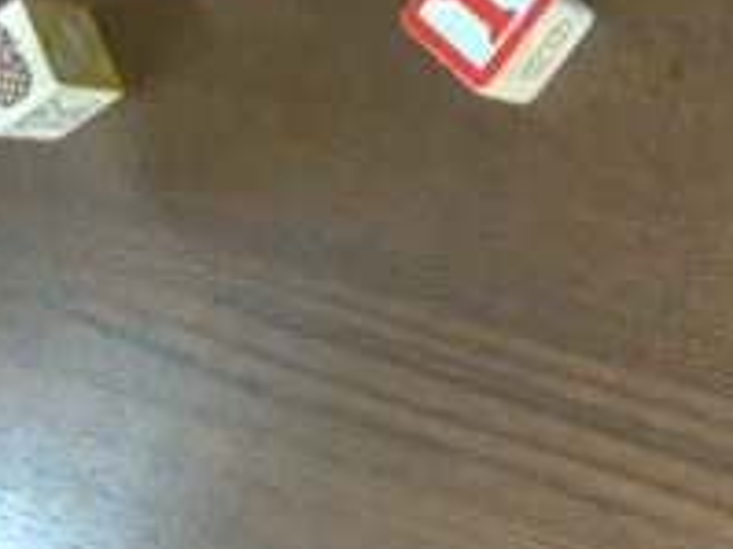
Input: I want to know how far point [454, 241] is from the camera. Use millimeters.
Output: 325 millimeters
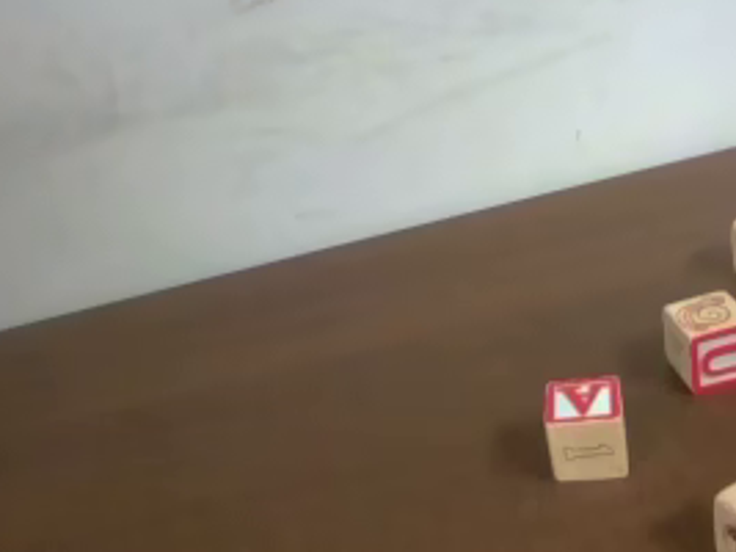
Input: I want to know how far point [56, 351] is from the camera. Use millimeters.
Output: 599 millimeters
